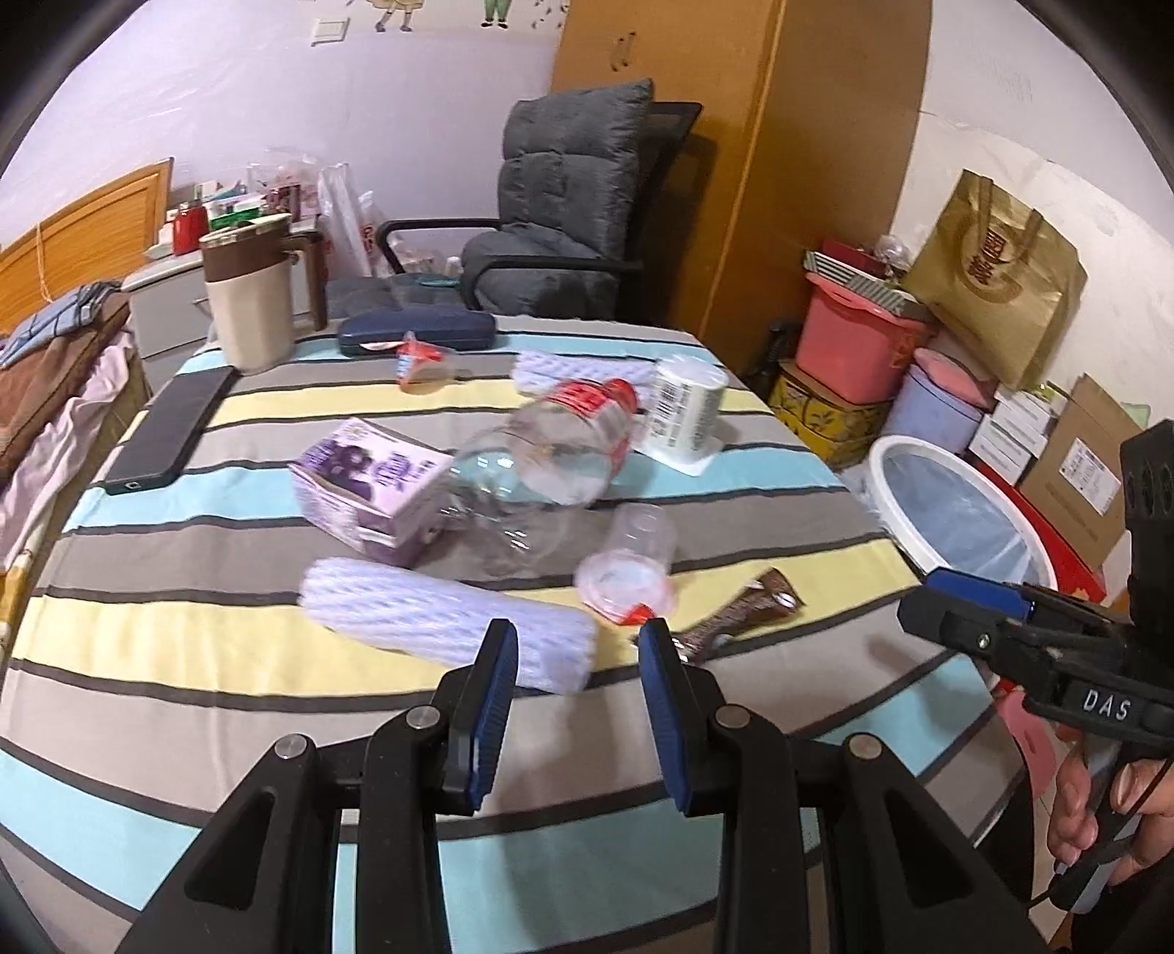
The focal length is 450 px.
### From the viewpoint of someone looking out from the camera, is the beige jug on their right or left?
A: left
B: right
A

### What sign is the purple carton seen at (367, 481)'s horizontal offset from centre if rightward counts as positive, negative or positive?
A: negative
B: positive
A

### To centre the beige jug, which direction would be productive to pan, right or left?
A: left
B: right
A

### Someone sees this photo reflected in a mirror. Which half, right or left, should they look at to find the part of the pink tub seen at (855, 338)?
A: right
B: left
B

